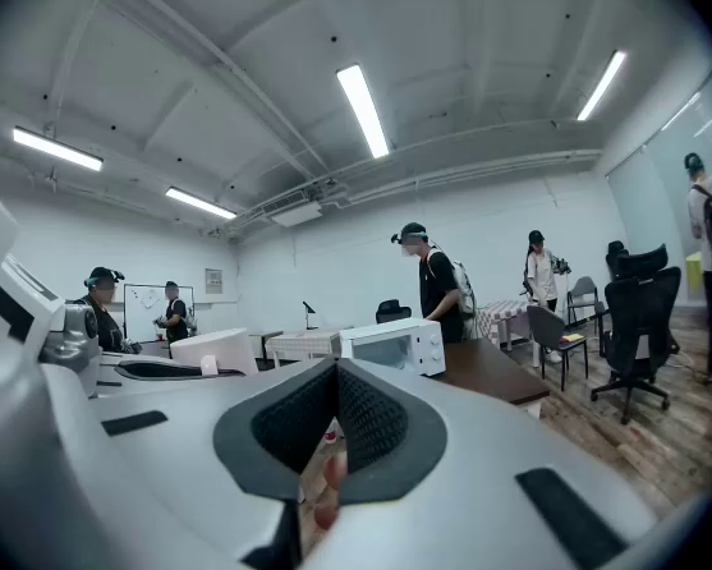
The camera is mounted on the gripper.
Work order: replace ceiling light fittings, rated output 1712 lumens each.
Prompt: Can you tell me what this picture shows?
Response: It shows a wide-angle view past a silver and black gripper into a white-walled room where several people wearing caps stand among tables and chairs.

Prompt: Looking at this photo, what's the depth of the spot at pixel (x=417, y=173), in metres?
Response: 2.85m

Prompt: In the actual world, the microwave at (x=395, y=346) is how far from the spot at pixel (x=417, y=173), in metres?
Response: 2.92m

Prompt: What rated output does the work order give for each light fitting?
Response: 1712 lumens

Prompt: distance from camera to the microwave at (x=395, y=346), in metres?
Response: 1.09m

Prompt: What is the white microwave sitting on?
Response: The microwave is on a dark brown table.

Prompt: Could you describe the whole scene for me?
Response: A silver and black gripper fills the foreground of a room with white walls, a wooden-looking floor and long bright ceiling lights. Several people in dark caps stand around the room, one of them beside a white microwave on a dark table. There are also tables with checkered cloths, a whiteboard on the left, and black and grey chairs on the right.

